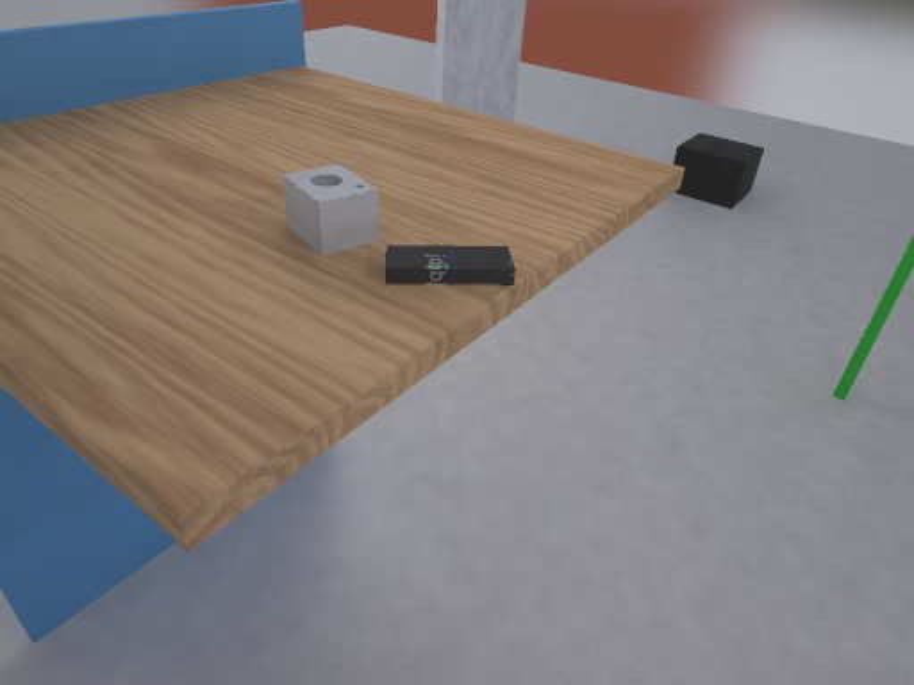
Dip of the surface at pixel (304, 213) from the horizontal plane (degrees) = 90
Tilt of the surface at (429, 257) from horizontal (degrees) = 0
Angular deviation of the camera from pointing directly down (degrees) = 55
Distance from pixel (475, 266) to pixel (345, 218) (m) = 0.127
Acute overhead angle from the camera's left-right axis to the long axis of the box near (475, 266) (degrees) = 4
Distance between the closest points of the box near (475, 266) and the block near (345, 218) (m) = 0.037
